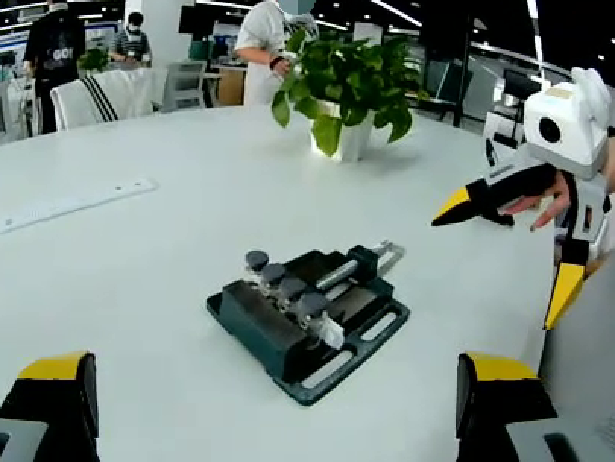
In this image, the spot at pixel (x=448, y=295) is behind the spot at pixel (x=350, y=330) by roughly 2.9 in.
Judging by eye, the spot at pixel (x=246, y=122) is 39.1 in from the camera.
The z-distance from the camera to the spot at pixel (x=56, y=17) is 51.0 in.
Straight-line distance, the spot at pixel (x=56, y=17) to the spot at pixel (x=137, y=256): 90.0 in.
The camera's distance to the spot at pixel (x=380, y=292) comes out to 11.8 in.
